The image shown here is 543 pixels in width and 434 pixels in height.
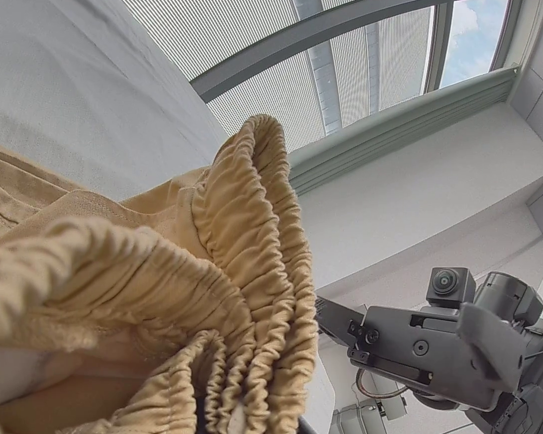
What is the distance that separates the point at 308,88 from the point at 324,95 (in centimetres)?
13.5

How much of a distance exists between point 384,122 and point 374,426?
229.5 centimetres

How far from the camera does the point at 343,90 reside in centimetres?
158.8

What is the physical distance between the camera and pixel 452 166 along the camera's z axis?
1893 millimetres

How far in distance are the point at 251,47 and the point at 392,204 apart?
1.438 metres

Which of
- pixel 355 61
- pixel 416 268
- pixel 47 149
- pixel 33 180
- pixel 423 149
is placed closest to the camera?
pixel 33 180

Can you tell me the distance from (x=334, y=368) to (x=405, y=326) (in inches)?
97.41

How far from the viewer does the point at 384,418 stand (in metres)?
1.624

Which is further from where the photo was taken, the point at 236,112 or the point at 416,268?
the point at 416,268

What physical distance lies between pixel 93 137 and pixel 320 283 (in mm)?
1822

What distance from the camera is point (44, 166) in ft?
0.494

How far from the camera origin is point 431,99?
1722 millimetres

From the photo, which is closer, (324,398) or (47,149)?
(47,149)

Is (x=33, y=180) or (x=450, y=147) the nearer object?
(x=33, y=180)

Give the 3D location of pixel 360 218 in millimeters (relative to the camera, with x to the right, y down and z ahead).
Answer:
(676, -1, 1958)

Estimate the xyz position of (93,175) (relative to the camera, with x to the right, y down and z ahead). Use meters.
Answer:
(-0.160, -0.044, 0.204)

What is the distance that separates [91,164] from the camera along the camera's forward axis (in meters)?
0.207

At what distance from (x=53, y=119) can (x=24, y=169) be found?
0.263 feet

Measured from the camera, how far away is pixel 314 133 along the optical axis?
1.812 meters

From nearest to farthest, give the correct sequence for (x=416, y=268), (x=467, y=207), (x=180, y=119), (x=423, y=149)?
1. (x=180, y=119)
2. (x=467, y=207)
3. (x=423, y=149)
4. (x=416, y=268)

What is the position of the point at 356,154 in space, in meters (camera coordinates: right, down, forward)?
(0.648, -0.481, 1.958)

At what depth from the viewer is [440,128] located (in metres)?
1.998

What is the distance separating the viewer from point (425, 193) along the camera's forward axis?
1.888 metres
